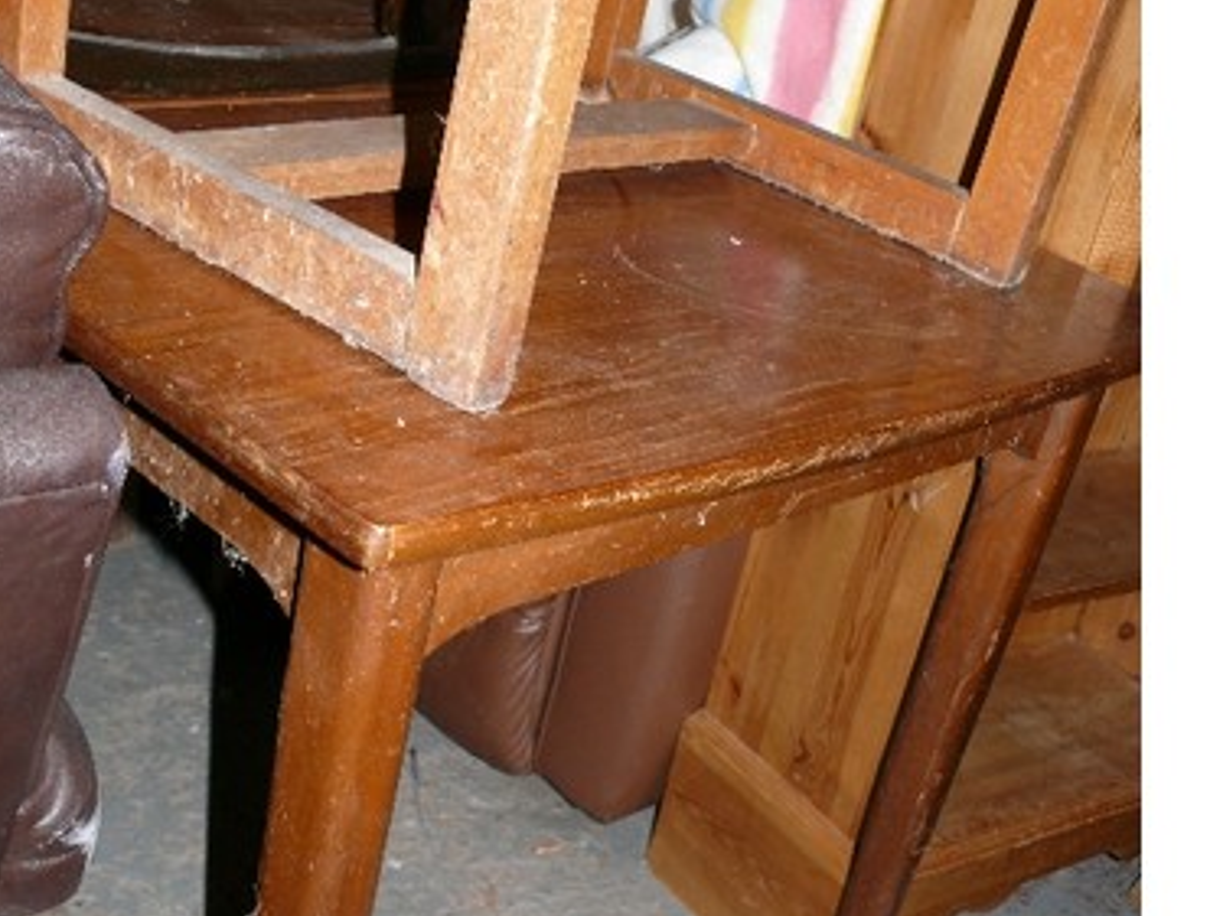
Guess how far the wooden table top is from the lens. In cm, please.
228 cm

